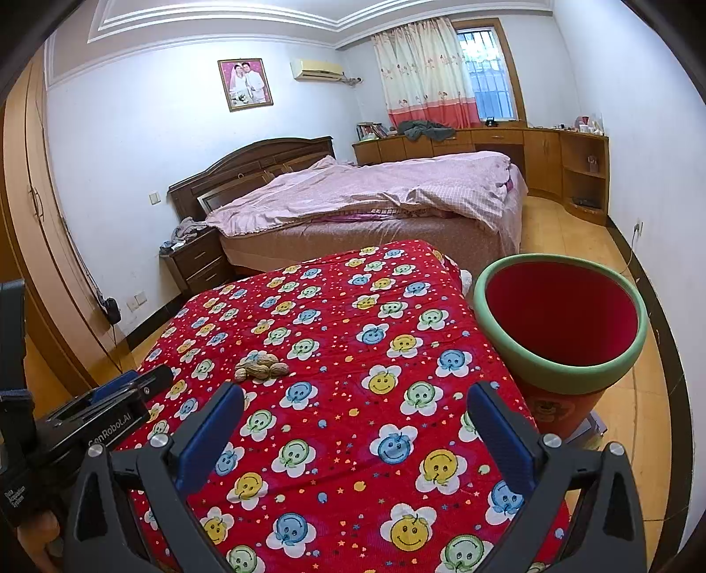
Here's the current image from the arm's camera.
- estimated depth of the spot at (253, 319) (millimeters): 419
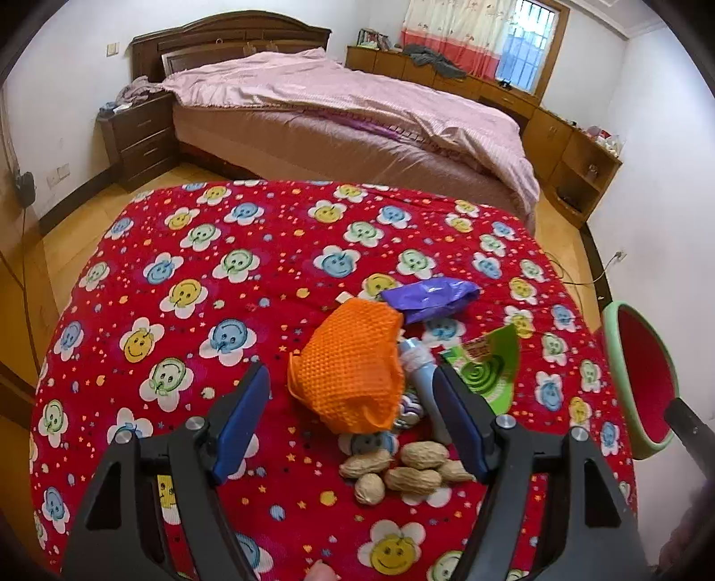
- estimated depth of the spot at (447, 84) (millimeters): 2217
